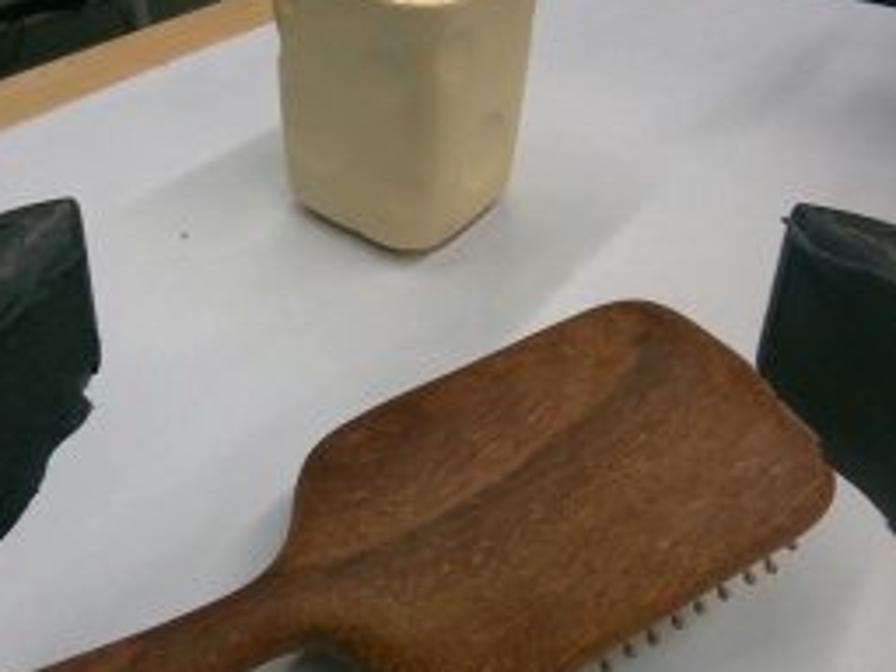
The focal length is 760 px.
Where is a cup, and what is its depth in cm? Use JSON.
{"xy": [383, 61], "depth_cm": 26.5}
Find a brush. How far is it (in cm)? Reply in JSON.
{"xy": [537, 502], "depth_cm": 17.8}
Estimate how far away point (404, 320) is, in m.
0.291
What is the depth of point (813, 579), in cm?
20.8
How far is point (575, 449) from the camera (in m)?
0.187
